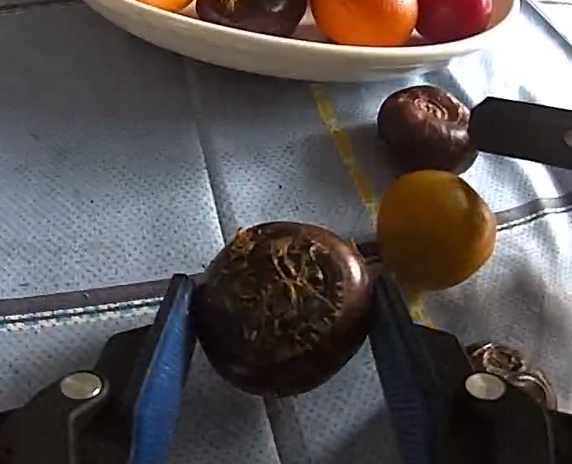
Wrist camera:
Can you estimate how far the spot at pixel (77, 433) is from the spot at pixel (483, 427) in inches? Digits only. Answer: 2.4
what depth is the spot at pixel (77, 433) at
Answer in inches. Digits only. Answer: 2.8
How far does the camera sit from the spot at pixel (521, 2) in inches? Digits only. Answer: 12.2
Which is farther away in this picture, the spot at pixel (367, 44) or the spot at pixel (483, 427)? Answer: spot at pixel (367, 44)
